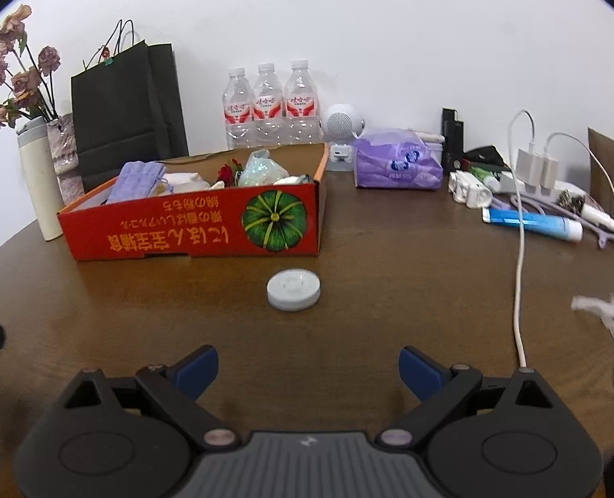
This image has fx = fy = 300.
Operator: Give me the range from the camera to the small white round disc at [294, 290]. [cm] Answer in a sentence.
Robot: The distance between the lens and the small white round disc at [294, 290] is 21.8 cm.
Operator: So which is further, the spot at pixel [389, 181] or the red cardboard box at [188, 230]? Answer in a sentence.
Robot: Between the spot at pixel [389, 181] and the red cardboard box at [188, 230], the object deeper in the scene is the spot at pixel [389, 181].
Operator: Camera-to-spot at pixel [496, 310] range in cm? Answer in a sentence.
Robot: The range from the camera to the spot at pixel [496, 310] is 19.7 cm.
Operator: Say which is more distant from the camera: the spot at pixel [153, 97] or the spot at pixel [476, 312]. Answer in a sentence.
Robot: In terms of distance to the camera, between the spot at pixel [153, 97] and the spot at pixel [476, 312] the larger belongs to the spot at pixel [153, 97].
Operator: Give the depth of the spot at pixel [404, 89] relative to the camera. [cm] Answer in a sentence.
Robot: Along the camera's viewing axis, the spot at pixel [404, 89] is 53.5 cm out.
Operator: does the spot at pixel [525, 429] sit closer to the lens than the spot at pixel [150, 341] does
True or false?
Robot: true
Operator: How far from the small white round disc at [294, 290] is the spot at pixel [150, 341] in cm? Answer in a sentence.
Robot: Measured in 3D, the distance from the spot at pixel [150, 341] to the small white round disc at [294, 290] is 11.3 cm.
